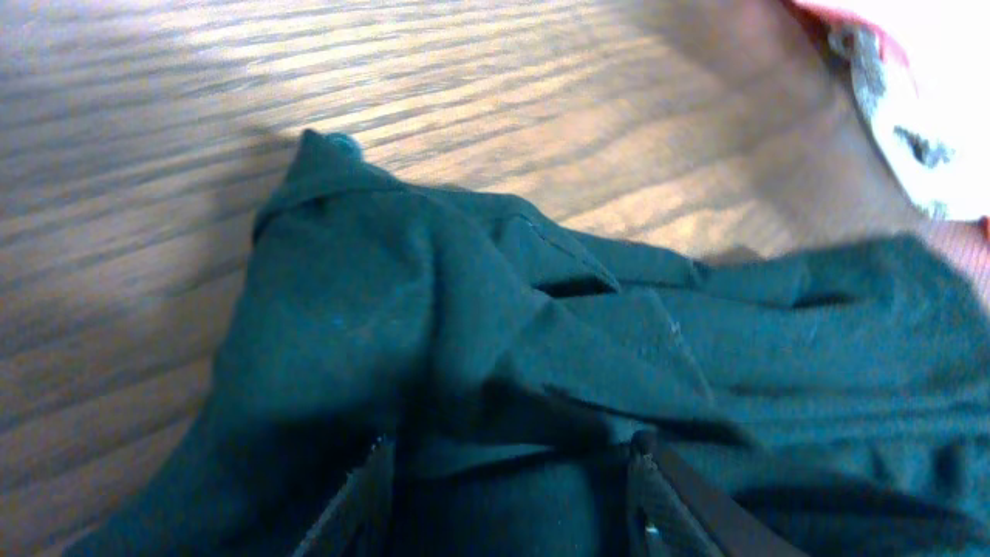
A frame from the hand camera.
1. How far left/right must the TCP travel to sit in line with the cloth at column 461, row 330? Use a full sentence.
The side-to-side move that centers the gripper on the cloth at column 461, row 330 is 0.008 meters to the left.
